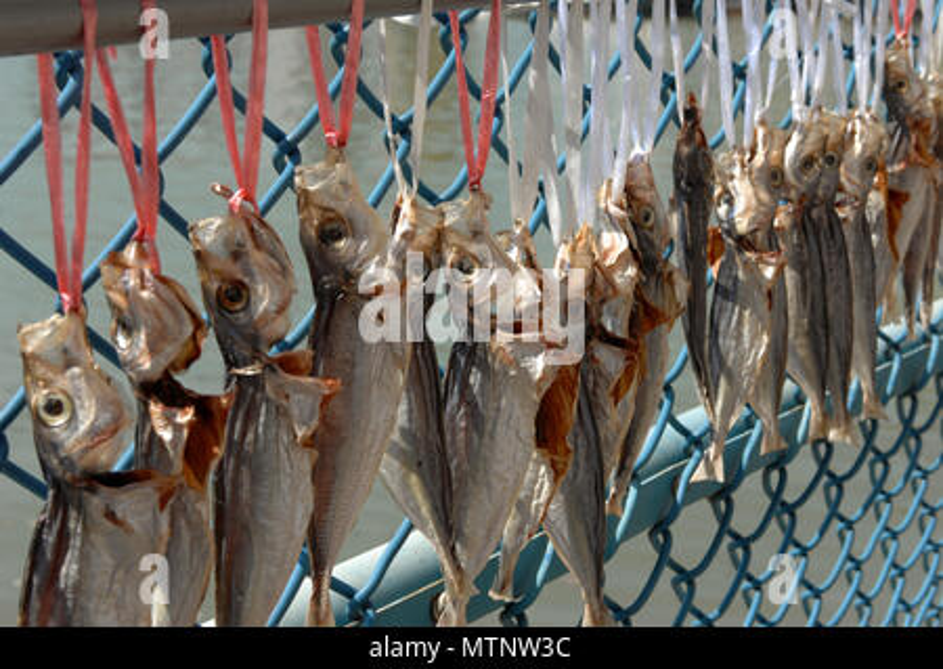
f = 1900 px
> Measure the straight-line distance from the white ribbon at (386,108) to the hanging fish at (346,355). I need it in millimetres. Just the number.
130
> Report the depth value at the spot at (193,416). I need it in millimetres. Just the number.
782
> Which object has the greater depth, the white ribbon at (386,108) or the spot at (801,160)?
spot at (801,160)
> Could you tell me how far apart the spot at (193,416) and the spot at (145,391) really are? I need it in millimetres. Just the number.
22
> What is the distance between the camera and the hanging fish at (346,355)? I need it in millimetres. Just the number.
853
> How far away from the viewer does the spot at (145,391) sit? I need it in millimetres. Just the number.
782
> Is the spot at (420,506) more than 400mm from where the picture was taken?
yes
